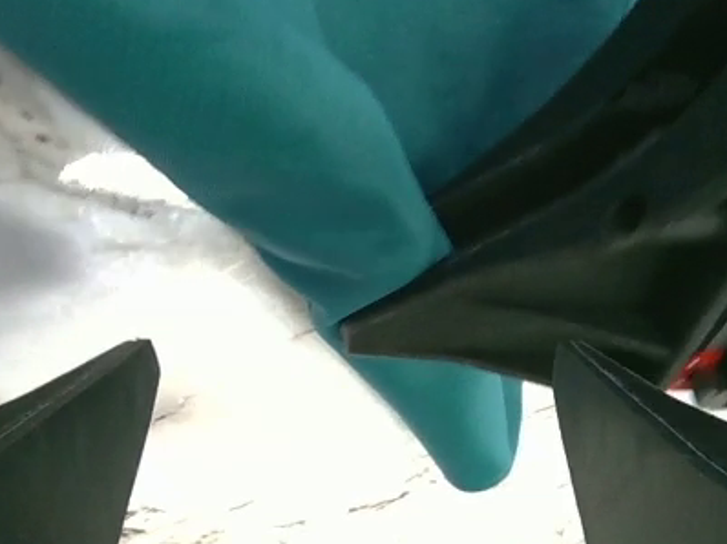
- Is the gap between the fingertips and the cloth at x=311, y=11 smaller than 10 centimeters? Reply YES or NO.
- YES
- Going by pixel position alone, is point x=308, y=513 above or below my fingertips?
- below
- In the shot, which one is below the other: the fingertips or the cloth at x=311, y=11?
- the fingertips
